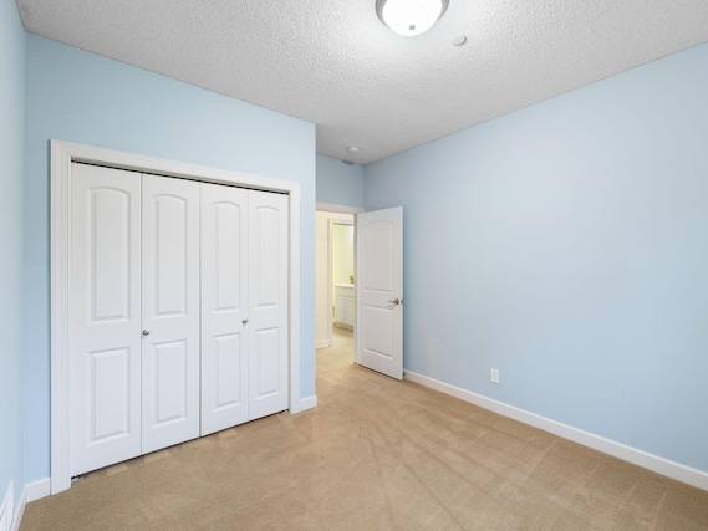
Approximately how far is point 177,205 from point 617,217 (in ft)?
10.8

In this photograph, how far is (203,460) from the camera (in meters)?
2.33

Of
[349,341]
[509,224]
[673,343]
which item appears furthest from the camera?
[349,341]

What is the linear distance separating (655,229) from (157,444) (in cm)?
384

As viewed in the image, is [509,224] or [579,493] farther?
[509,224]

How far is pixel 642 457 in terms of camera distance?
2131 mm

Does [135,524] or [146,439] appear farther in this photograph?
[146,439]

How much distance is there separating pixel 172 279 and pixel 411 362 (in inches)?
107

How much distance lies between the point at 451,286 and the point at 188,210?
2587mm

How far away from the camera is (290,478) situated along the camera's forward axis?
2111 mm

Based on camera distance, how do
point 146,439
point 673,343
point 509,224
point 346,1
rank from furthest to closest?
point 509,224
point 146,439
point 673,343
point 346,1

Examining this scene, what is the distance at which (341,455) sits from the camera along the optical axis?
7.70 feet

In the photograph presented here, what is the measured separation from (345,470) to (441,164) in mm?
3034

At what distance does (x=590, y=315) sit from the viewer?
7.92 ft

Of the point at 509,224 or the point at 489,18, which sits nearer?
the point at 489,18

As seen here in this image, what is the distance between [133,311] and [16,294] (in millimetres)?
605

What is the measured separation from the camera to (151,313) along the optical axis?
94.8 inches

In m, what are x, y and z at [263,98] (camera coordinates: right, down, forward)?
(-0.75, -1.40, 2.73)

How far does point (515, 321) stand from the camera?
2.88 meters

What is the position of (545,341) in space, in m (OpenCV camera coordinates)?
(1.65, 0.65, 2.68)

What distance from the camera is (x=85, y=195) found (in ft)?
7.13

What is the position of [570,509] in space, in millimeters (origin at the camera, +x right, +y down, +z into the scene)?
(1242, 1394, 1779)

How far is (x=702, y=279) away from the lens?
6.30ft
